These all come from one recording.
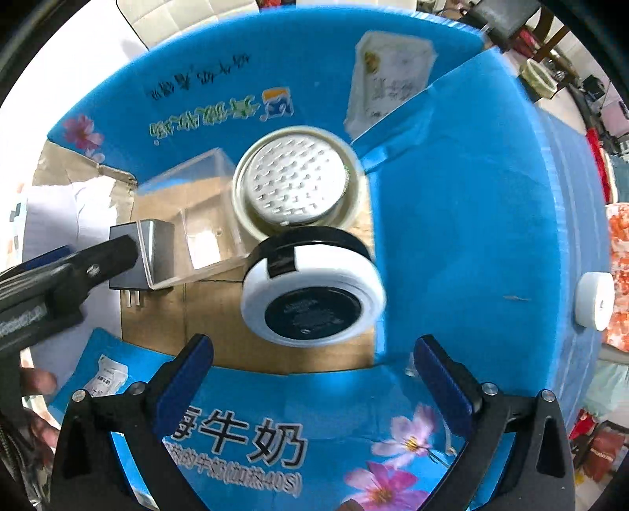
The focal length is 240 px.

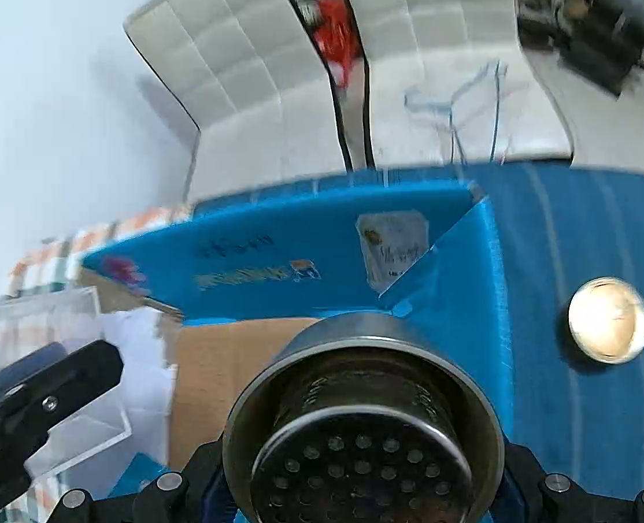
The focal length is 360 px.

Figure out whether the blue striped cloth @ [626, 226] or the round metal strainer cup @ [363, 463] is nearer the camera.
round metal strainer cup

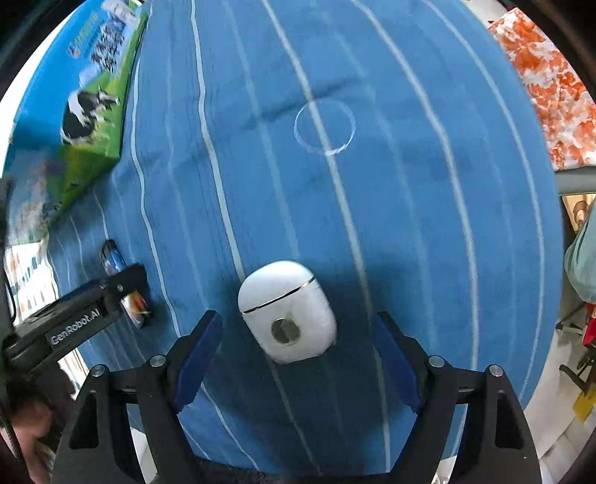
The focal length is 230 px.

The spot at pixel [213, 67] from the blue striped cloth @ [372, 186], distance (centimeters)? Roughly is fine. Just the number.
16

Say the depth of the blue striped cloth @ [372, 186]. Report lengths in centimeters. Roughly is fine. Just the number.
13

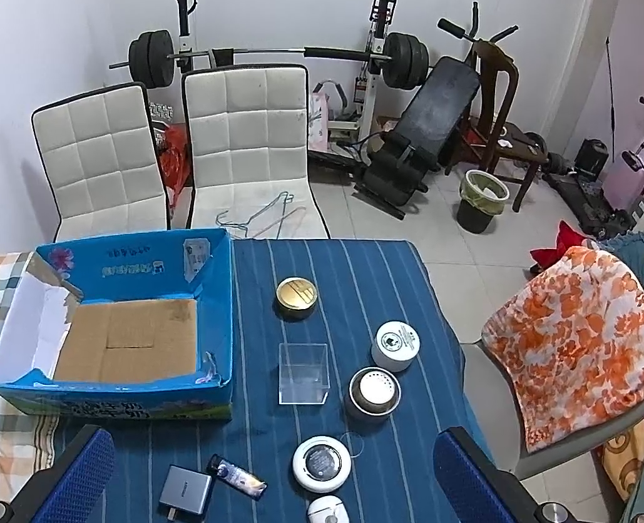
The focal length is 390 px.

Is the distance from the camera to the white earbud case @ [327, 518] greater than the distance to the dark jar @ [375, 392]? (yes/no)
No

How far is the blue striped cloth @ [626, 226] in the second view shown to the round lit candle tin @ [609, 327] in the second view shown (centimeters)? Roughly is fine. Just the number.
10

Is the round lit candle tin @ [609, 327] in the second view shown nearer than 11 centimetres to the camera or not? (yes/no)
No

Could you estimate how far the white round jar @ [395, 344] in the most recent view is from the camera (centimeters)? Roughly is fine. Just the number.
59

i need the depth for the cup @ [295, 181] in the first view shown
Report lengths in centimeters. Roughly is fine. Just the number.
11

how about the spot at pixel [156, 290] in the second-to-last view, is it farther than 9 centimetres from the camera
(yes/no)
Yes

